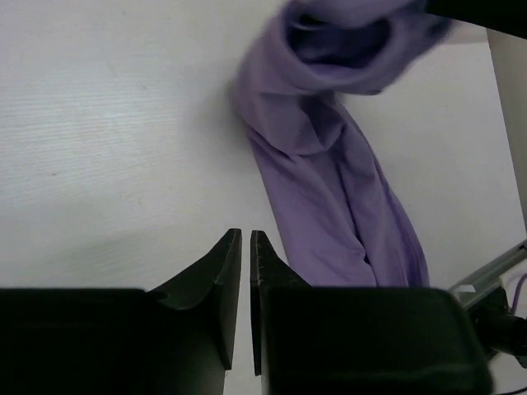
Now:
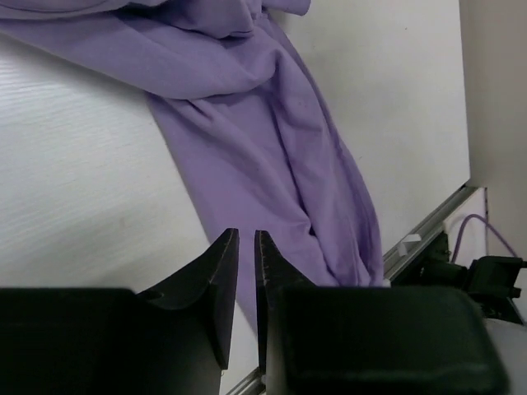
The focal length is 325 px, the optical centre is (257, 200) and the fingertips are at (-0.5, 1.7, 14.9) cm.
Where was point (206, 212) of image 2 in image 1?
[286, 234]
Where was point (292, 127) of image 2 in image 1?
[352, 174]
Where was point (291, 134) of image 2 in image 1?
[351, 179]
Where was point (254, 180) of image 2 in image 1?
[322, 211]
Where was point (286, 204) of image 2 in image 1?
[345, 233]
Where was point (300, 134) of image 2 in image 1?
[357, 180]
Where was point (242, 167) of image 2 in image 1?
[313, 200]
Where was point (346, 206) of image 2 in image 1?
[396, 242]
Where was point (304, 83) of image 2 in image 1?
[361, 143]
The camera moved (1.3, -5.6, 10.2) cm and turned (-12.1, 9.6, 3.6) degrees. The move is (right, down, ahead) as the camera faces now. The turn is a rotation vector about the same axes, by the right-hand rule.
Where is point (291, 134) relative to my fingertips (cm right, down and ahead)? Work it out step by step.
Match in image 1: (351, 179)
Lens distortion: small
With the camera's turn undone = (351, 179) rotated by (12.1, -9.6, -3.6) degrees = (293, 106)
Disparity in y = 106 − 134 = -28 px
Pixels from centre = 106 − 200 = -94 px
Depth = (focal length × move down − pixels from centre × move ahead) ÷ disparity = (325 × (-5.6) − (-94) × 10.2) ÷ (-28) = (-1820 − (-958.8)) ÷ (-28) = -861.2 ÷ (-28) = 30.8 cm
Right of the camera = (x − centre x) × depth ÷ focal length = (291 − 257) × 30.8 ÷ 325 = 3.2 cm
Down from the camera = (y − centre y) × depth ÷ focal length = (134 − 200) × 30.8 ÷ 325 = -6.3 cm
From the fingertips = (right, down, depth) − fingertips = (3.2, -6.3, 30.8) − (-0.5, 1.7, 14.9) = (3.7, -8.0, 15.9) cm
Is that point where the fingertips would close? no
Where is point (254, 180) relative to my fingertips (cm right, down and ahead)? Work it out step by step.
Match in image 1: (322, 211)
Lens distortion: small
With the camera's turn undone = (322, 211) rotated by (12.1, -9.6, -3.6) degrees = (266, 140)
Disparity in y = 140 − 180 = -40 px
Pixels from centre = 140 − 200 = -60 px
Depth = (focal length × move down − pixels from centre × move ahead) ÷ disparity = (325 × (-5.6) − (-60) × 10.2) ÷ (-40) = (-1820 − (-612)) ÷ (-40) = -1208 ÷ (-40) = 30.2 cm
Right of the camera = (x − centre x) × depth ÷ focal length = (254 − 257) × 30.2 ÷ 325 = -0.3 cm
Down from the camera = (y − centre y) × depth ÷ focal length = (180 − 200) × 30.2 ÷ 325 = -1.9 cm
From the fingertips = (right, down, depth) − fingertips = (-0.3, -1.9, 30.2) − (-0.5, 1.7, 14.9) = (0.2, -3.6, 15.3) cm
Is that point where the fingertips would close? no
